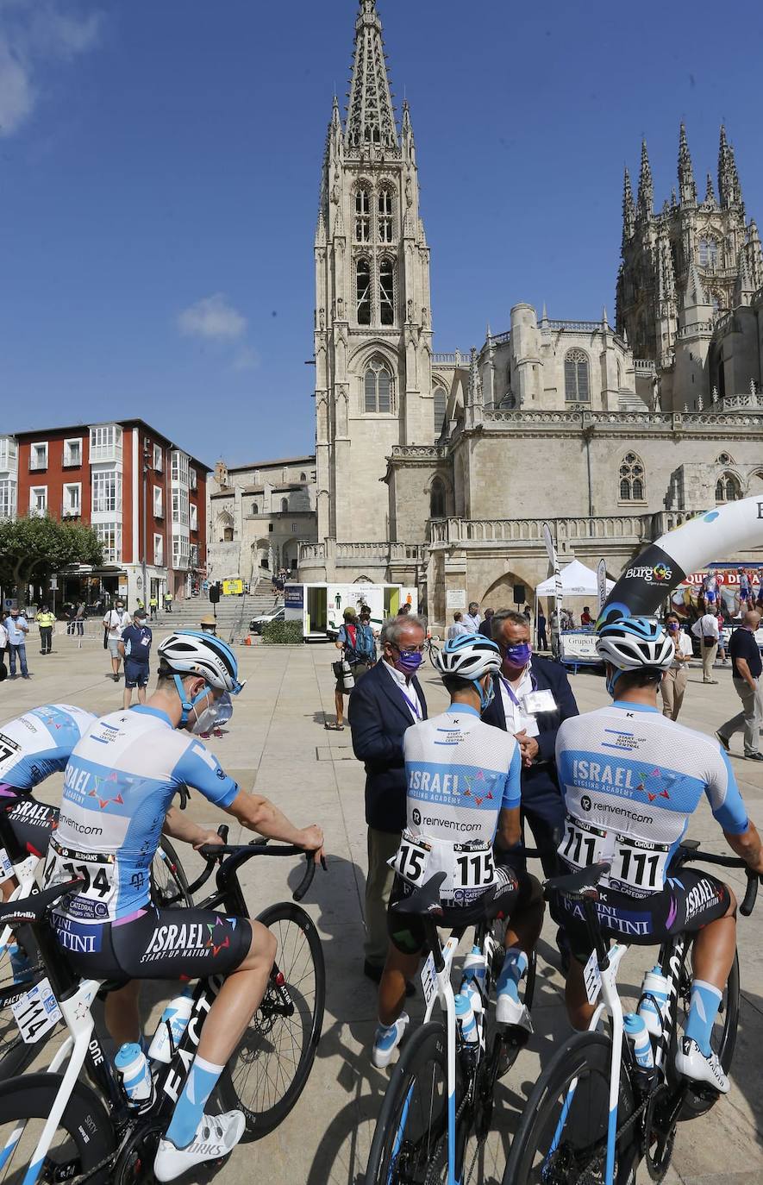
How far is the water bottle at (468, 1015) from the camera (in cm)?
217.2
